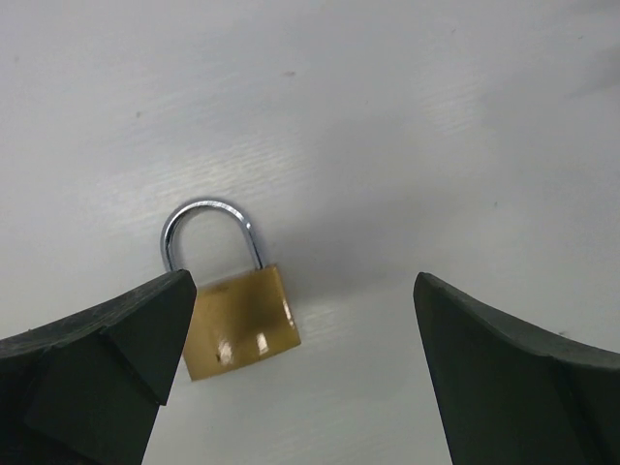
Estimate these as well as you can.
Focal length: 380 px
farther from viewpoint the brass padlock at (240, 327) vs the surface at (81, 389):
The brass padlock at (240, 327)
camera-to-surface at (146, 117) distance:
21.8 cm
the surface at (513, 77) depth value:
24.1 cm
estimated 3D distance, the brass padlock at (240, 327) to the surface at (146, 117):
13.3 cm
the surface at (266, 19) depth from viewpoint:
22.2 cm
range to the surface at (219, 387):
23.2 cm
depth at the surface at (217, 411):
23.3 cm
